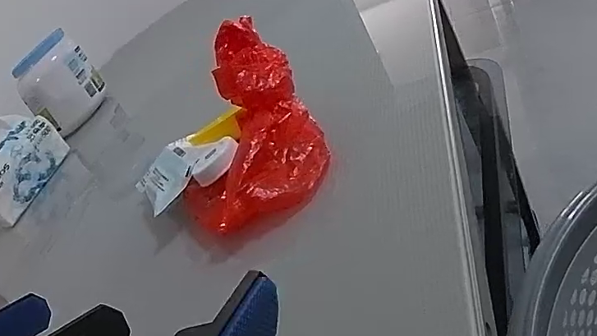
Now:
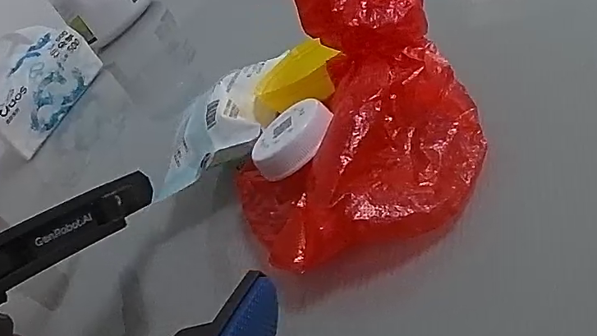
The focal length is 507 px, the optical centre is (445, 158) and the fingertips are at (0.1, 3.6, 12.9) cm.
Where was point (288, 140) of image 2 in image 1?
[213, 160]
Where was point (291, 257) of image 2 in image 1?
[218, 225]
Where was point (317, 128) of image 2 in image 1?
[230, 152]
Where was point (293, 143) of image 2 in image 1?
[216, 162]
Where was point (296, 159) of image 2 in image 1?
[219, 171]
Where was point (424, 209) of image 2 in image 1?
[292, 190]
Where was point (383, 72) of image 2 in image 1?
[267, 117]
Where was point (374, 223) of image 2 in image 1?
[264, 198]
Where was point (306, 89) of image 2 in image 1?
[223, 131]
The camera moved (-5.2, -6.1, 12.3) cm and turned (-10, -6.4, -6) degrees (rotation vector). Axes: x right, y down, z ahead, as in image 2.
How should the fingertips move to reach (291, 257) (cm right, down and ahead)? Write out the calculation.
Match in image 1: (218, 225)
Lens distortion: large, but it mostly cancels out here
Corrected for the turn = (218, 225) rotated by (10, 6.4, 6) degrees = (283, 115)
Disparity in y = 115 - 257 = -142 px
Pixels from centre = 115 - 158 = -43 px
Depth = (focal length * move down - pixels from centre * move ahead) / disparity = (507 * (-6.1) - (-43) * 12.3) / (-142) = (-3092.7 - (-528.9)) / (-142) = -2563.8 / (-142) = 18.1 cm
Right of the camera ≈ -5.7 cm
Down from the camera ≈ 3.7 cm
Offset = (right, down, depth) - fingertips = (-5.7, 3.7, 18.1) - (0.1, 3.6, 12.9) = (-5.8, 0.1, 5.2) cm
Is that point where the fingertips would close? no
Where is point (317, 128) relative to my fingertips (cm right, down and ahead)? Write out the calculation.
Match in image 1: (230, 152)
Lens distortion: large, but it mostly cancels out here
Corrected for the turn = (230, 152) rotated by (10, 6.4, 6) degrees = (297, 45)
Disparity in y = 45 - 128 = -83 px
Pixels from centre = 45 - 158 = -113 px
Depth = (focal length * move down - pixels from centre * move ahead) / disparity = (507 * (-6.1) - (-113) * 12.3) / (-83) = (-3092.7 - (-1389.9)) / (-83) = -1702.8 / (-83) = 20.5 cm
Right of the camera ≈ -5.3 cm
Down from the camera ≈ -1.3 cm
Offset = (right, down, depth) - fingertips = (-5.3, -1.3, 20.5) - (0.1, 3.6, 12.9) = (-5.4, -4.9, 7.6) cm
Is that point where the fingertips would close? no
